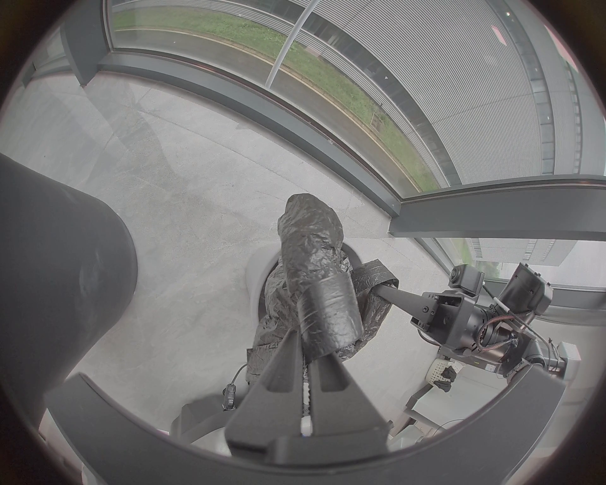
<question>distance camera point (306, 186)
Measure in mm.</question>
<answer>Around 505 mm</answer>
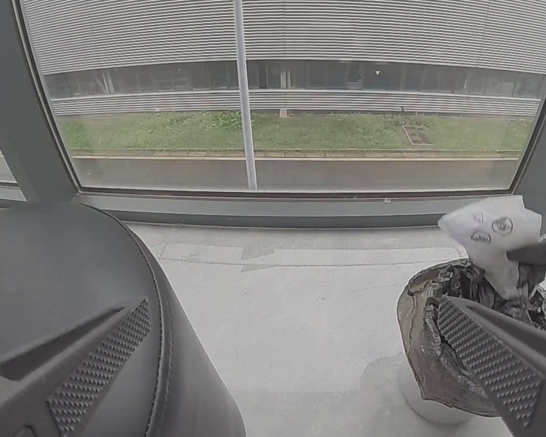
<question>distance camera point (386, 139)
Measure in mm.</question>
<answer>Around 745 mm</answer>
